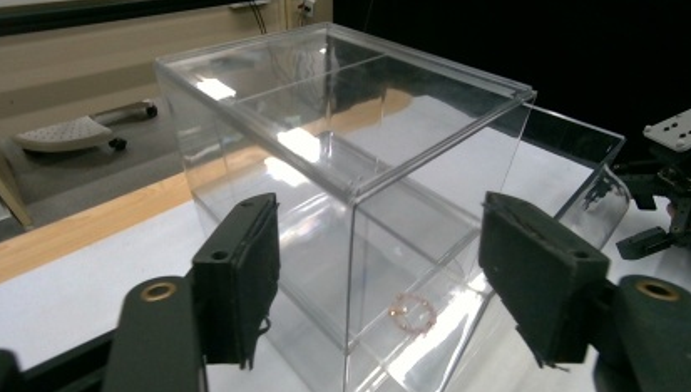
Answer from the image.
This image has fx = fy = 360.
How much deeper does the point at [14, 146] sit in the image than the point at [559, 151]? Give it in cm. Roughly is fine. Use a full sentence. The depth gap between the point at [559, 151] and the farther point at [14, 146] is 148 centimetres.
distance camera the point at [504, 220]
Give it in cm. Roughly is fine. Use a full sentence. The range from the camera to the point at [504, 220] is 9 centimetres.
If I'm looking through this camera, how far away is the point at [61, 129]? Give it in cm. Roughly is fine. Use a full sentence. From where the picture was taken, the point at [61, 129] is about 162 centimetres away.
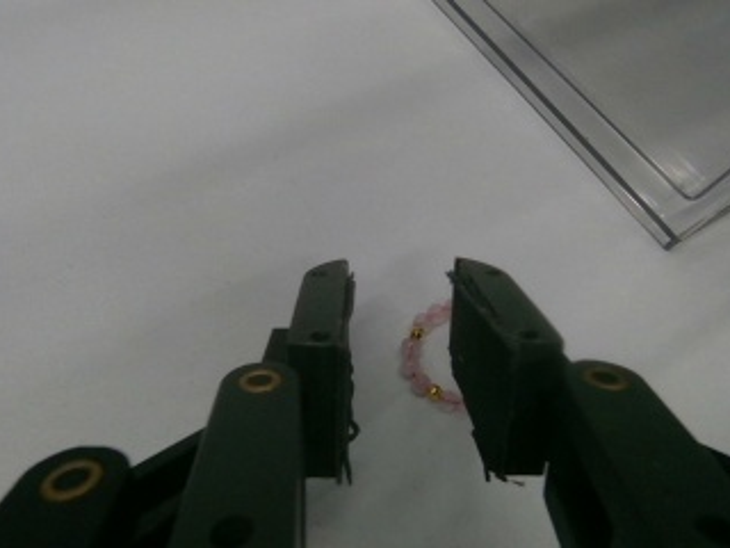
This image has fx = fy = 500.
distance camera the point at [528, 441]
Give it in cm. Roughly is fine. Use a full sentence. The range from the camera to the point at [528, 441] is 7 centimetres.
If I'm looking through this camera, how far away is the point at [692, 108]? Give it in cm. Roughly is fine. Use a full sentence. From where the picture was taken, the point at [692, 108] is about 17 centimetres away.
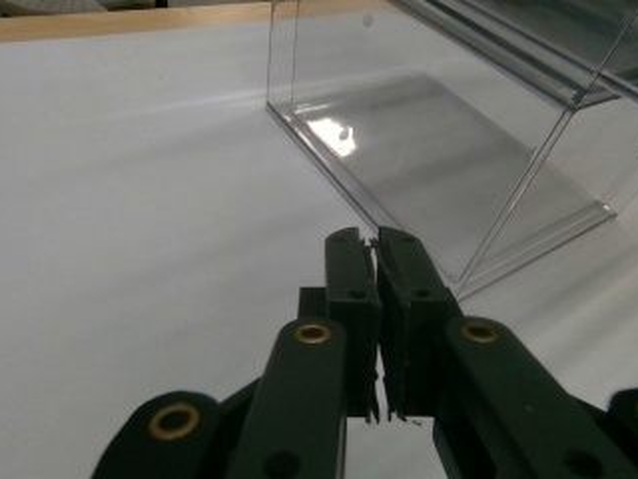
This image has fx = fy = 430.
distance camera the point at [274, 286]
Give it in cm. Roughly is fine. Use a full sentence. The range from the camera to the point at [274, 286] is 20 centimetres.
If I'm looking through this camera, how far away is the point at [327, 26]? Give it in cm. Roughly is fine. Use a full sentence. From where the picture was taken, the point at [327, 26] is about 22 centimetres away.
